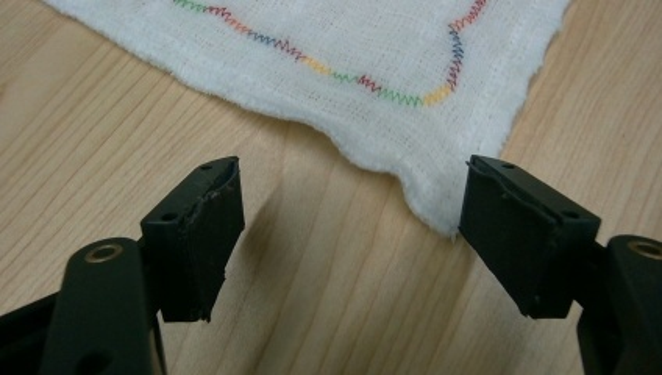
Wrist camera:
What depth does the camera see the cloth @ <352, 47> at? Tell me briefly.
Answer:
It's roughly 13.0 cm from the lens.
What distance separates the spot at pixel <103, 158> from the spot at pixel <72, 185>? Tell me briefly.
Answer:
Around 1.3 cm.
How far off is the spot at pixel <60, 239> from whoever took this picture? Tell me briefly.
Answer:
10.9 cm from the camera.
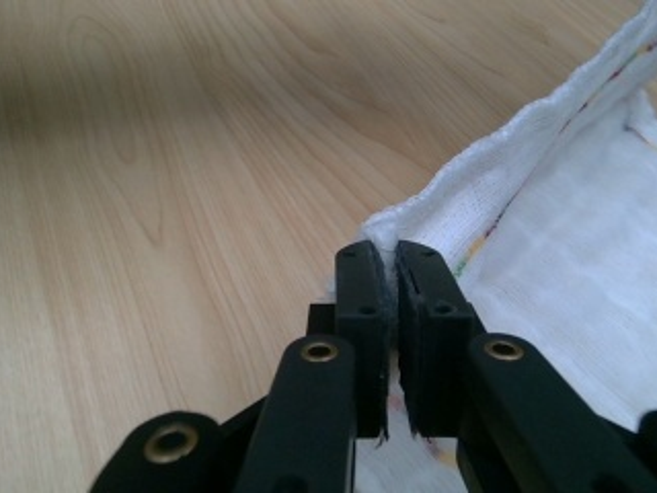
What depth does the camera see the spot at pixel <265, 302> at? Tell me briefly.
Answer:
It's roughly 17.4 cm from the lens.
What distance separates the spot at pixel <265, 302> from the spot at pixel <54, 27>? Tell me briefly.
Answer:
Around 21.4 cm.
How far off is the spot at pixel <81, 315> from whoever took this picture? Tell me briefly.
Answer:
16.3 cm from the camera.
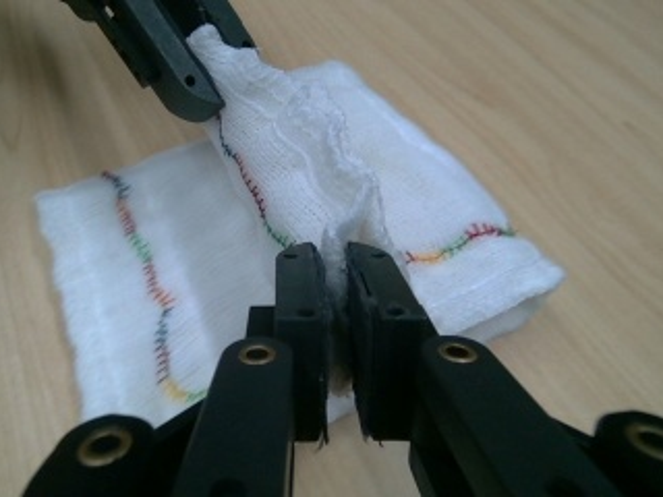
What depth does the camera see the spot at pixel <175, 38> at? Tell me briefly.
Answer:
It's roughly 12.7 cm from the lens.
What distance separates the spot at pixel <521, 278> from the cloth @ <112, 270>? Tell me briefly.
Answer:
Around 15.1 cm.
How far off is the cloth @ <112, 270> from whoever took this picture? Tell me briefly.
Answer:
16.6 cm from the camera.
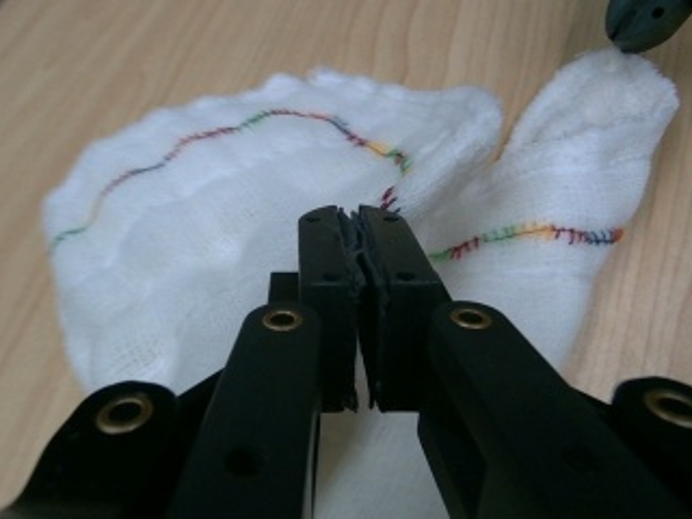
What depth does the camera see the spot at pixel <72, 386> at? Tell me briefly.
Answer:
It's roughly 15.2 cm from the lens.
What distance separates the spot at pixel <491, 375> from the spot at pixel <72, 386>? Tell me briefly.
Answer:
Around 14.5 cm.
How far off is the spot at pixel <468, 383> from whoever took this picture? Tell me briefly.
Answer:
6.5 cm from the camera.
